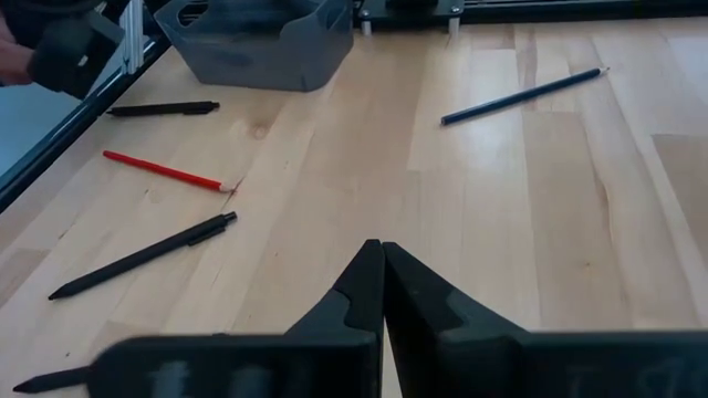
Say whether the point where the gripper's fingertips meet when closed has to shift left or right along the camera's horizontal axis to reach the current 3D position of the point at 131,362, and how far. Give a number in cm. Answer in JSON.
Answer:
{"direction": "left", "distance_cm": 3.2}

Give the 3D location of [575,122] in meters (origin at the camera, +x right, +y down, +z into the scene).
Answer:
(0.190, -0.065, 0.304)

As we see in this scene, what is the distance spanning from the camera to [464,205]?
0.267 meters

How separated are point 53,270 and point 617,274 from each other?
40.9cm

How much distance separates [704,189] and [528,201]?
0.116 meters

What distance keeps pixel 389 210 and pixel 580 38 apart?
0.301 metres

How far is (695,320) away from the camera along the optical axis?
0.196 metres

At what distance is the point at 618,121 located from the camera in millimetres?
298

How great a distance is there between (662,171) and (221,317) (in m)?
0.330

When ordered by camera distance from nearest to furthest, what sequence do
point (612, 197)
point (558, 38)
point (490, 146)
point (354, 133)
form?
point (612, 197) → point (490, 146) → point (354, 133) → point (558, 38)

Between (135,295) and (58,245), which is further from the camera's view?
(58,245)

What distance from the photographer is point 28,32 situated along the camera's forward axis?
0.272 m

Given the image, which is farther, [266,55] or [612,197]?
[266,55]

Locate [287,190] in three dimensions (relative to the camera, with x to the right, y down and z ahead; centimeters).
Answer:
(-5.6, -0.6, 30.3)

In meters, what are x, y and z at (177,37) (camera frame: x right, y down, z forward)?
(-0.196, -0.180, 0.397)

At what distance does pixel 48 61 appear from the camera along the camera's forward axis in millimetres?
269

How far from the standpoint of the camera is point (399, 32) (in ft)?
1.447

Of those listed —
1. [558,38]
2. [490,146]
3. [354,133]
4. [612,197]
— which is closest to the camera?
[612,197]

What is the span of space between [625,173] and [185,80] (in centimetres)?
47.1

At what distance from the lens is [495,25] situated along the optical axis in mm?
419

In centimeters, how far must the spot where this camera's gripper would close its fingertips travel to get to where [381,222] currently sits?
15.9

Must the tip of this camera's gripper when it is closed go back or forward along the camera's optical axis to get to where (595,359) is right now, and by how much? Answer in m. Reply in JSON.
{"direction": "back", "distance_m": 0.074}

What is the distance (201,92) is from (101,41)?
142 millimetres

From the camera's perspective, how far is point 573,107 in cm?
31.5

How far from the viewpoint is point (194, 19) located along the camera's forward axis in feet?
1.437

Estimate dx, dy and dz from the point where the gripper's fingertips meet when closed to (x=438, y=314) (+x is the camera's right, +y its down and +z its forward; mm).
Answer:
(5, 2, -46)

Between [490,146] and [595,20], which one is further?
[595,20]
